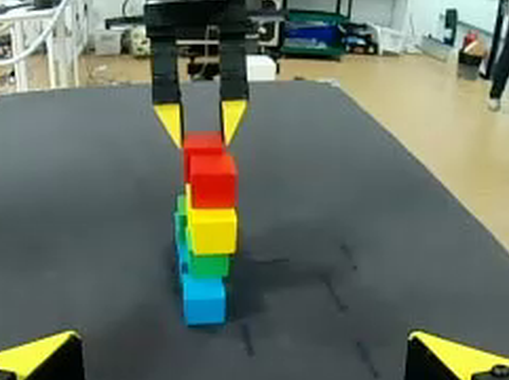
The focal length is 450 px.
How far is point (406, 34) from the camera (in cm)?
448.7
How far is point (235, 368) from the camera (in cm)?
29.9
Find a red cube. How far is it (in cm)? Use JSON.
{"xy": [212, 178], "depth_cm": 30.2}
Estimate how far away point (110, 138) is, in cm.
60.7
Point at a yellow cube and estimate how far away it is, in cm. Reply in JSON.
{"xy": [212, 229], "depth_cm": 30.8}
